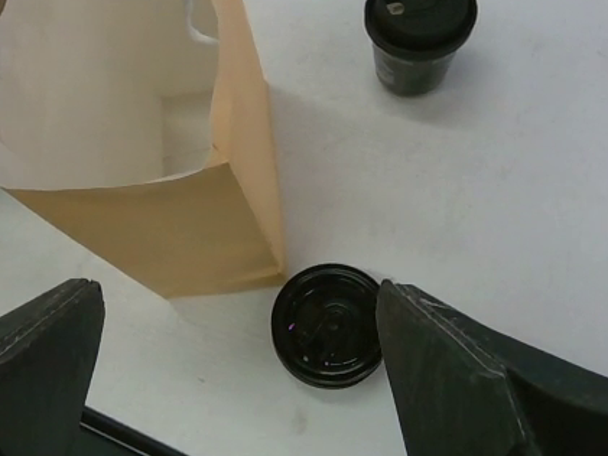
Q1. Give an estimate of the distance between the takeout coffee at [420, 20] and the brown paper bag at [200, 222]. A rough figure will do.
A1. roughly 25 centimeters

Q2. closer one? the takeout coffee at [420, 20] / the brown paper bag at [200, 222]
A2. The brown paper bag is closest.

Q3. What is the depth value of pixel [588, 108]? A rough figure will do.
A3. 52 centimeters, roughly.

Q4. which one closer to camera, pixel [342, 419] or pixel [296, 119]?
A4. Going with pixel [342, 419].

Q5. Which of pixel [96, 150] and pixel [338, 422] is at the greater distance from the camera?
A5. Pixel [338, 422] is more distant.

